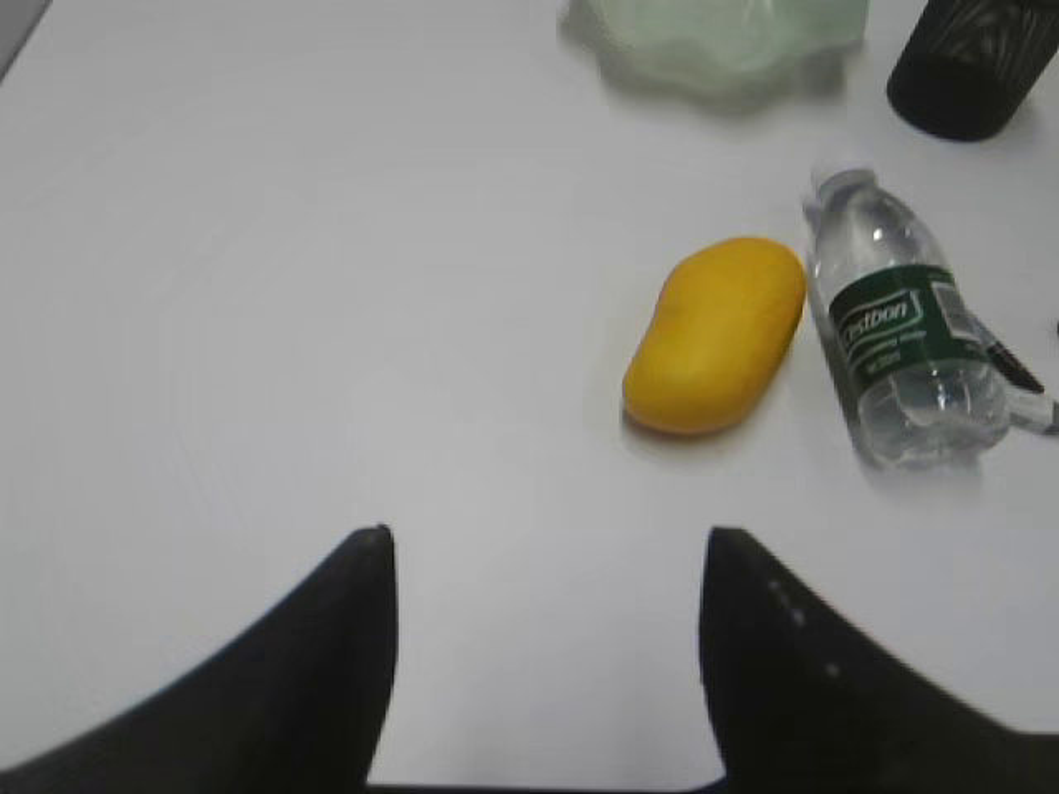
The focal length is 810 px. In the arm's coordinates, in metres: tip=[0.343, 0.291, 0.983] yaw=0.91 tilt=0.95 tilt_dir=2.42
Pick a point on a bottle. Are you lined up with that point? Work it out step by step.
Bottle: pixel (932, 404)
Where the gripper would land, going straight down: (487, 785)
Offset right in the picture ≈ 0.180 m
Offset up in the picture ≈ 0.143 m
Picture right, in the arm's axes = (cos(yaw), sin(yaw)) = (cos(0.91), sin(0.91)) = (0.614, 0.790)
Picture up, in the arm's axes = (-sin(yaw), cos(yaw)) = (-0.790, 0.614)
Move = offset right × picture right + offset up × picture up = 0.180 × (0.614, 0.790) + 0.143 × (-0.790, 0.614) = (-0.002, 0.230) m
Target = tip + move = (0.343, 0.291) + (-0.002, 0.230) = (0.341, 0.521) m
Length of the move = √((-0.002)² + 0.230²) = 0.230 m
Lined up (within 0.02 m)? 0.230 ≥ 0.02, so no
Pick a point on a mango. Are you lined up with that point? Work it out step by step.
Mango: pixel (725, 318)
Where the gripper would land, going straight down: (487, 785)
Offset right in the picture ≈ 0.098 m
Offset up in the picture ≈ 0.182 m
Picture right, in the arm's axes = (cos(yaw), sin(yaw)) = (cos(0.91), sin(0.91)) = (0.614, 0.790)
Picture up, in the arm's axes = (-sin(yaw), cos(yaw)) = (-0.790, 0.614)
Move = offset right × picture right + offset up × picture up = 0.098 × (0.614, 0.790) + 0.182 × (-0.790, 0.614) = (-0.084, 0.189) m
Target = tip + move = (0.343, 0.291) + (-0.084, 0.189) = (0.259, 0.480) m
Length of the move = √((-0.084)² + 0.189²) = 0.207 m
Lined up (within 0.02 m)? 0.207 ≥ 0.02, so no
